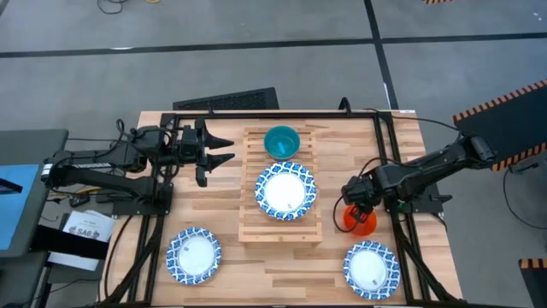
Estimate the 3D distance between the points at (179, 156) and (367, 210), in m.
0.607
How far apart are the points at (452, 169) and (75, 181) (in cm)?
105.9
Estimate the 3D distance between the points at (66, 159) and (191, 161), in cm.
31.0
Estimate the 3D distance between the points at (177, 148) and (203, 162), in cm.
7.8
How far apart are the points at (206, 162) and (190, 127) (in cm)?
9.5
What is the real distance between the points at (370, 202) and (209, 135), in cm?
54.1
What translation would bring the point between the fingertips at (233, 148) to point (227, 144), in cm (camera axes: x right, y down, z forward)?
-1.7, -1.2, 0.8
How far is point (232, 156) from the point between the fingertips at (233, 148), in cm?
2.3
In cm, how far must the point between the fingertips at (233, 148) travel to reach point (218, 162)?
5.5
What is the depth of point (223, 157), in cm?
70.0
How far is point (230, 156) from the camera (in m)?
0.707
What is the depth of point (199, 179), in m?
0.645
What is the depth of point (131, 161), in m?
0.667
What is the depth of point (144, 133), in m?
0.621
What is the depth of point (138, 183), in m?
0.890
